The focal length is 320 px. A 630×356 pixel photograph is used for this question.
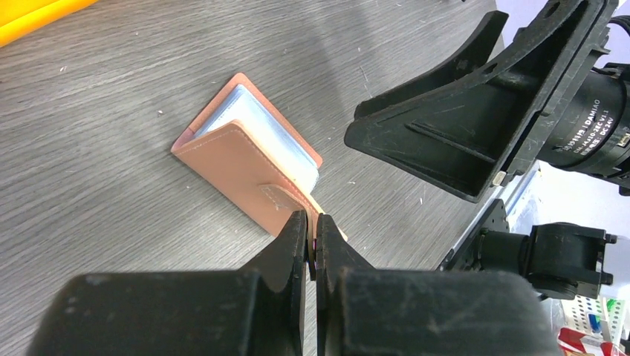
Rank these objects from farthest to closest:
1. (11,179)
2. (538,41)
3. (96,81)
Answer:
1. (96,81)
2. (11,179)
3. (538,41)

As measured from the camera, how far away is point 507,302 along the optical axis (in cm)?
3.2

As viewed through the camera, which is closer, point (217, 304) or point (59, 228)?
point (217, 304)

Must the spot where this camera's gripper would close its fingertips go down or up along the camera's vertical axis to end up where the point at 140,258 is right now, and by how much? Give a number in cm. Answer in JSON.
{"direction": "down", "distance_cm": 3.2}

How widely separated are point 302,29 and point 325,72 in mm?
42

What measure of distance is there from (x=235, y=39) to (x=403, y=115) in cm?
14.7

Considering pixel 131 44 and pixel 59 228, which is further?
pixel 131 44

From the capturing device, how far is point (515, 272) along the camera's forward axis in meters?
0.42

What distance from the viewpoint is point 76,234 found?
0.18 m

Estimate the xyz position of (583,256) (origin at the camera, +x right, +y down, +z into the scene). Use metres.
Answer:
(0.310, 0.091, 0.367)

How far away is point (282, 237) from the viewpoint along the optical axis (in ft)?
0.35

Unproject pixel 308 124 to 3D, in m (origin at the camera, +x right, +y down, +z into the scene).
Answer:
(-0.006, -0.048, 0.287)

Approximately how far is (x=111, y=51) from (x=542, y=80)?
0.767 ft

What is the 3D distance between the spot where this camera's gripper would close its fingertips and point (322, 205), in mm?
149

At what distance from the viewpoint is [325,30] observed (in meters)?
0.30

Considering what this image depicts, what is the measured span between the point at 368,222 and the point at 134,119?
0.23 metres

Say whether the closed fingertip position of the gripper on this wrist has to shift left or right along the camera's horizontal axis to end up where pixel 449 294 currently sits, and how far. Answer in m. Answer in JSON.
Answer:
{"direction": "right", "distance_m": 0.017}

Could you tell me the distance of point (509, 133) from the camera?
0.524 ft

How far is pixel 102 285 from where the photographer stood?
0.108 feet

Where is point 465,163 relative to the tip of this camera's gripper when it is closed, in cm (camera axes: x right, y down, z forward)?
(8.6, -2.7, 2.7)

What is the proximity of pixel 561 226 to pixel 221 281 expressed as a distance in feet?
1.57

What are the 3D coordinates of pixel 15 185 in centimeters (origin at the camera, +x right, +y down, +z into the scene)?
(-15.6, 0.4, 16.5)

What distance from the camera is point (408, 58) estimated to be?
381 mm

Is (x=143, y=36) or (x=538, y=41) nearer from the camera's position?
(x=538, y=41)

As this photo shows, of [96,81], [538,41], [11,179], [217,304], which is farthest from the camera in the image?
[96,81]

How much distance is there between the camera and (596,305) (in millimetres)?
668

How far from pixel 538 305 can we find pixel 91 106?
0.735ft
